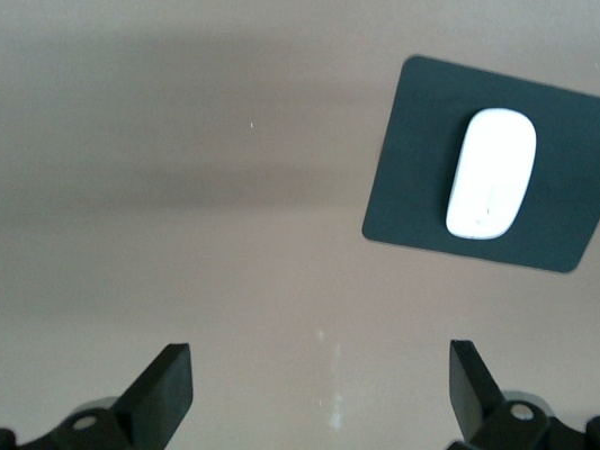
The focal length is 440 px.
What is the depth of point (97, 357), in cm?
42.8
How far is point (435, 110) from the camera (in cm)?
34.4
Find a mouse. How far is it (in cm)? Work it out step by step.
Location: (491, 172)
Edges: (476, 239), (509, 109)
Span in pixels = √((509 − 476)² + (239 − 109)²) = 134 px
Actual span ≈ 11.2 cm
Depth = focal length × actual span ÷ span in pixels = 440 × 11.2 ÷ 134 = 36.8 cm
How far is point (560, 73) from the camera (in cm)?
33.6
